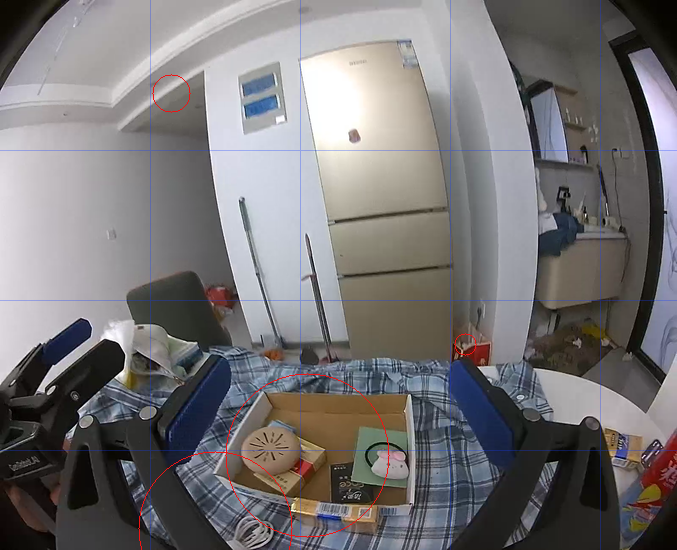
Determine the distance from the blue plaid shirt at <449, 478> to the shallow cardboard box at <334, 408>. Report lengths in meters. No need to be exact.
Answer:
Approximately 0.21 metres.
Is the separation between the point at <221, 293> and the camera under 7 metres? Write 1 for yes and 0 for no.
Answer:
1
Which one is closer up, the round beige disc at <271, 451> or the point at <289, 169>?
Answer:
Going with the round beige disc at <271, 451>.
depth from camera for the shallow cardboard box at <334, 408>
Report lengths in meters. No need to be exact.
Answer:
Looks like 0.38 metres.
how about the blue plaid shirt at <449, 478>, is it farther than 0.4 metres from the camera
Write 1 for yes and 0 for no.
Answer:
0
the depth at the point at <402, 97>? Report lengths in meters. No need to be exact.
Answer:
Depth: 0.85 metres.
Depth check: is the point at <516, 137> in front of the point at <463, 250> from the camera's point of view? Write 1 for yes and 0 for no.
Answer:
1
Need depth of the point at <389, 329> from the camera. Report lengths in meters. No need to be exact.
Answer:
1.22 metres from the camera.
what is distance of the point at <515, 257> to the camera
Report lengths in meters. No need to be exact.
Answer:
Looks like 1.05 metres.
